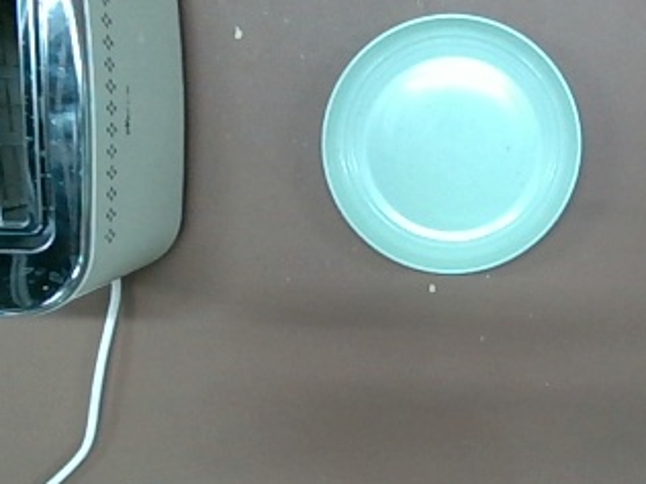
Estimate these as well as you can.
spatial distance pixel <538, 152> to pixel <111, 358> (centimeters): 38.9
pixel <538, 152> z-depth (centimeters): 59.8
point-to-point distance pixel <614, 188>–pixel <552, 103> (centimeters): 8.7
